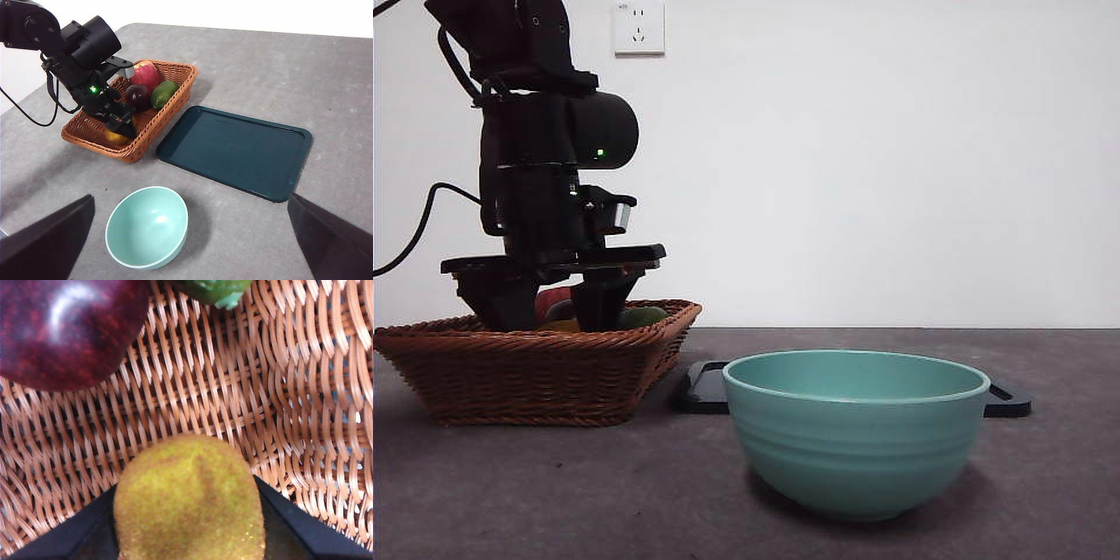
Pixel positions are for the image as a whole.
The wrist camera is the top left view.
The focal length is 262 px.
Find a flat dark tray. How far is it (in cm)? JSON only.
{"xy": [236, 151], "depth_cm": 48.7}
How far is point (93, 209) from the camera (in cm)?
12.5
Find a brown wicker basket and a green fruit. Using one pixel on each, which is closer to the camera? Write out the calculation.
Brown wicker basket: pixel (153, 125), depth ≈ 49.9 cm
Green fruit: pixel (164, 93), depth ≈ 56.7 cm
Compare the depths: 49.9 < 56.7
Closer: brown wicker basket
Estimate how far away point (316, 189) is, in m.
0.410
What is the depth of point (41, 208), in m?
0.493
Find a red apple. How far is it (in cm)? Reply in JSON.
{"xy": [146, 74], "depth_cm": 60.9}
